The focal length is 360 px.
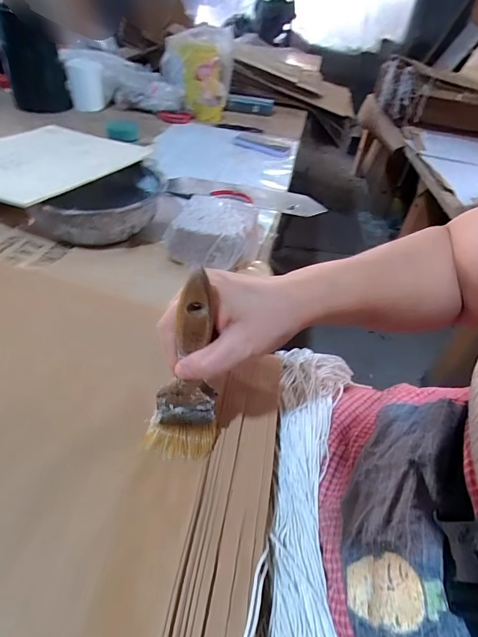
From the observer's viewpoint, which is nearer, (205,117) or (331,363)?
(331,363)

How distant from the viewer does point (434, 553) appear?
0.736ft

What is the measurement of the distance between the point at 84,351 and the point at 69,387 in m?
0.046

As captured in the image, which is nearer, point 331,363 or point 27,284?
point 27,284

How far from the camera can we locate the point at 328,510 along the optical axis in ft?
1.070

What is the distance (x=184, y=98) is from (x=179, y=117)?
105 mm

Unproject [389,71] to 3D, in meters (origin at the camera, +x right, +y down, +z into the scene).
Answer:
(0.871, -1.434, 2.077)

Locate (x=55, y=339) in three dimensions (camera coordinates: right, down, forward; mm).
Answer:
(-217, 25, 424)

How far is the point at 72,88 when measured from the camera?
1118 mm

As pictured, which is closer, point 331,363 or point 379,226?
point 331,363

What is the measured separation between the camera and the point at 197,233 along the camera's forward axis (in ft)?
1.629

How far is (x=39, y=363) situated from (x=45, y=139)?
471 mm

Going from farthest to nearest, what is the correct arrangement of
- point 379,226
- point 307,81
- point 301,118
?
point 379,226 > point 307,81 > point 301,118

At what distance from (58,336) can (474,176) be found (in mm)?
1789

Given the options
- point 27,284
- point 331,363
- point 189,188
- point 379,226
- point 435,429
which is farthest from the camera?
point 379,226

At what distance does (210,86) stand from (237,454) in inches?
50.57

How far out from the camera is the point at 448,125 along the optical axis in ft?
5.834

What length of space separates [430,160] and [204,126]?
104.1cm

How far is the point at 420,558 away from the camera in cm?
22.6

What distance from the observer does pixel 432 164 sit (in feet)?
5.149

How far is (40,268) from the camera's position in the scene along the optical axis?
1.580ft

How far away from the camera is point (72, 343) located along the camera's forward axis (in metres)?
0.428

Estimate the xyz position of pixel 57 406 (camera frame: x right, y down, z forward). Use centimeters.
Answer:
(-21.6, 10.5, 42.6)
